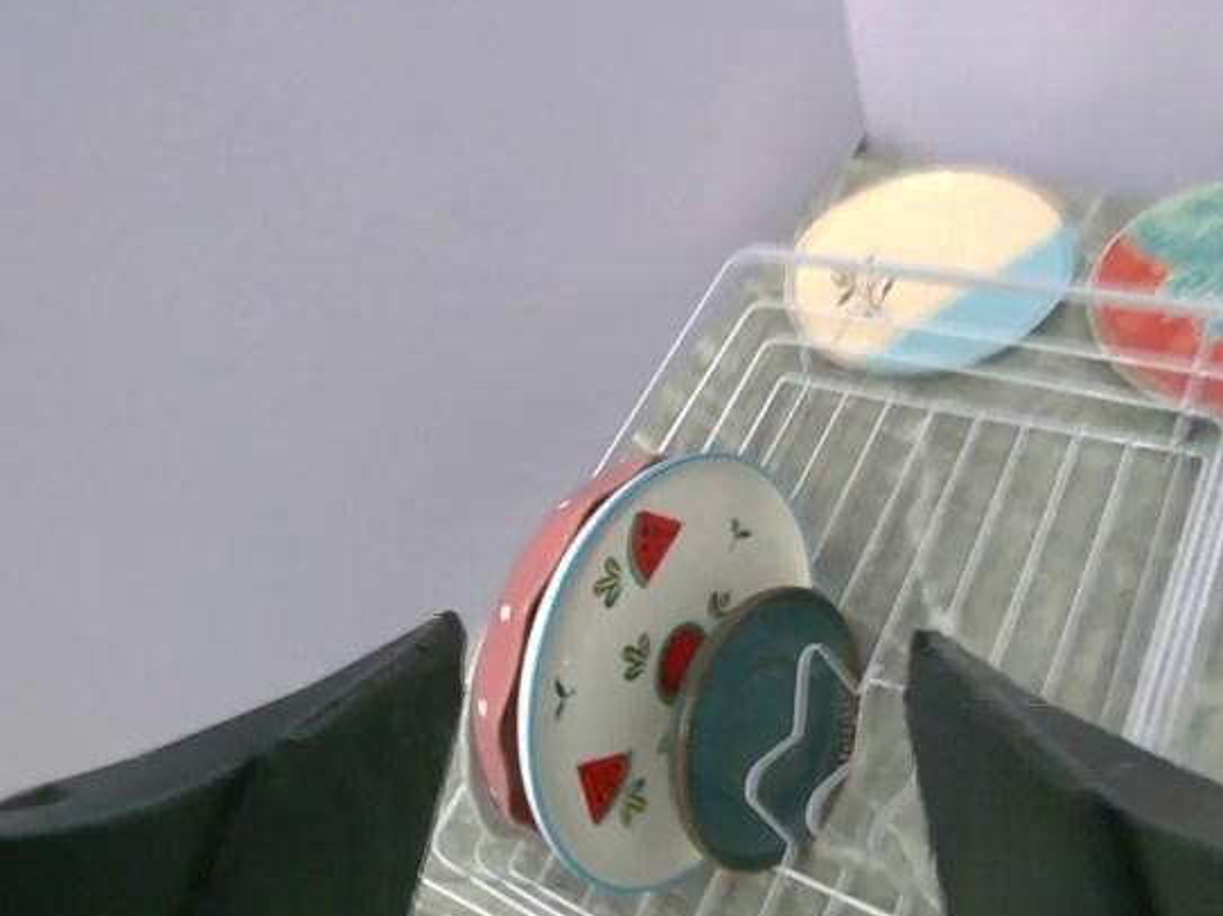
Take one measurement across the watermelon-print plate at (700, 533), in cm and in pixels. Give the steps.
True span ≈ 19.1 cm
Opposite edges: (568, 864), (729, 454)
Span in the image = √((729 − 568)² + (864 − 454)²) = 440 px
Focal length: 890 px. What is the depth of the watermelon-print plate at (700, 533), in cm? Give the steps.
Distance = focal length × true span ÷ span in the image = 890 × 19.1 ÷ 440 = 38.6 cm
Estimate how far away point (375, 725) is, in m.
0.111
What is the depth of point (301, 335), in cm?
43.2
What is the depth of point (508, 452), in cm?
57.2
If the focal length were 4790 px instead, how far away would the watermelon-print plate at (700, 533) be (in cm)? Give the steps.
Distance = focal length × true span ÷ span in the image = 4790 × 19.1 ÷ 440 = 207.9 cm
